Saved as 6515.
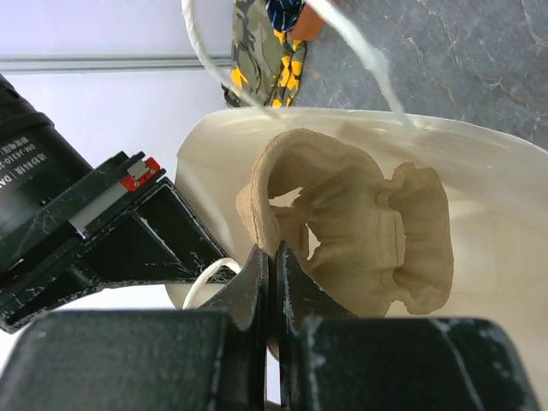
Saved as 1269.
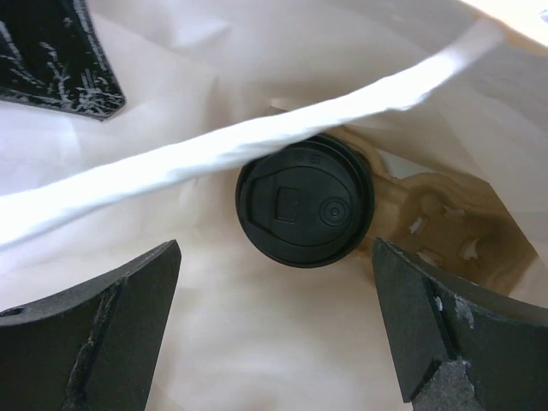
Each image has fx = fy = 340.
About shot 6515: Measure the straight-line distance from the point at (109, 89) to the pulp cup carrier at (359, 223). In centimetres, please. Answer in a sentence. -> It comes to 83.3 cm.
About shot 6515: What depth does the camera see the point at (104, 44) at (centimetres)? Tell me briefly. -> About 77.4 cm.
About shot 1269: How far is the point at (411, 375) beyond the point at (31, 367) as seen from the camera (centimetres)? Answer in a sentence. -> I'd say 4.4 cm.
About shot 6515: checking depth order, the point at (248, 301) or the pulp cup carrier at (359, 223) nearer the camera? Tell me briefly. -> Should be the point at (248, 301).
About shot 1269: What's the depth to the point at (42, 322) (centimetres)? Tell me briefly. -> Close to 6.4 cm.
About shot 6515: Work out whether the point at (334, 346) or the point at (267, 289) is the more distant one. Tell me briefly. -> The point at (267, 289), I'd say.
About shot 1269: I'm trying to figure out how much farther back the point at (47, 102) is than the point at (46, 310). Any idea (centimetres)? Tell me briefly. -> 3.2 cm more distance.
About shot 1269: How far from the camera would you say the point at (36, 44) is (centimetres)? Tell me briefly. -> Somewhere near 9.5 cm.
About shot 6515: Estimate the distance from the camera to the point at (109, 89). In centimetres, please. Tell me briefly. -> Roughly 80.5 cm.
